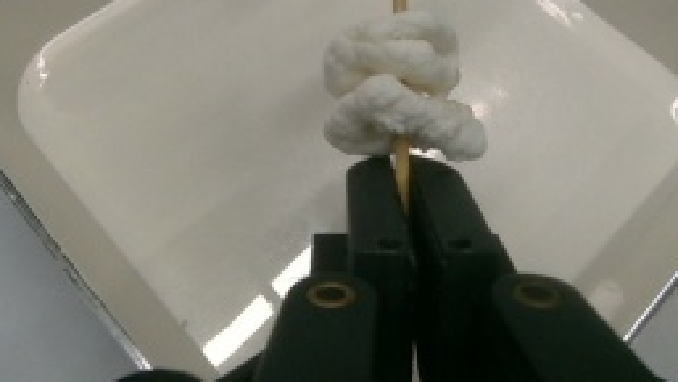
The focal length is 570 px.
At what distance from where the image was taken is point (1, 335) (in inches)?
4.66

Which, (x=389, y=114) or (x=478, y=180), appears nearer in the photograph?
(x=389, y=114)

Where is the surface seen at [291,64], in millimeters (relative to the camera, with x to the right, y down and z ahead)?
(-12, -32, 145)

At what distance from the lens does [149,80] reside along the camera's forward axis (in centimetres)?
14.1

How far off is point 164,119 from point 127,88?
0.01 m

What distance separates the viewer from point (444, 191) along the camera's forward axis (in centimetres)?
9.1

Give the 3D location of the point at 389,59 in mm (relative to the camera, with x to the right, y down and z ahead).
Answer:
(8, -21, 91)

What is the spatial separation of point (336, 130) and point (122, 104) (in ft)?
0.21

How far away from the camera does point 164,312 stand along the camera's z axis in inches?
4.69

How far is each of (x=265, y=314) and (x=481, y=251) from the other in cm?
6.0

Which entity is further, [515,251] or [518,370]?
[515,251]

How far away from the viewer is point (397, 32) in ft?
0.30

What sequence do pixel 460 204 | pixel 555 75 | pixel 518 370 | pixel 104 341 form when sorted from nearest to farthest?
pixel 518 370
pixel 460 204
pixel 104 341
pixel 555 75

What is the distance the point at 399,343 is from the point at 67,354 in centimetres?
7.6

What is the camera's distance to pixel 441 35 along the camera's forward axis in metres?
0.09

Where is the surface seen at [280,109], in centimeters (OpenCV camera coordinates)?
(-1.4, -2.0, 14.0)

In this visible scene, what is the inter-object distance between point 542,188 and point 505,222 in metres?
0.01

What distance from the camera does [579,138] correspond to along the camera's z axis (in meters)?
0.14

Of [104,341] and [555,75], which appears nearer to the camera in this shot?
[104,341]

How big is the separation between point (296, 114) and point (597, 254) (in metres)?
0.08

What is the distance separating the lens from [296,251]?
4.97 inches

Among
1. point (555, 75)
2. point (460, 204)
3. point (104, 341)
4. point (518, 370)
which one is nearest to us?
point (518, 370)

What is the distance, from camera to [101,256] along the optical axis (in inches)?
4.69
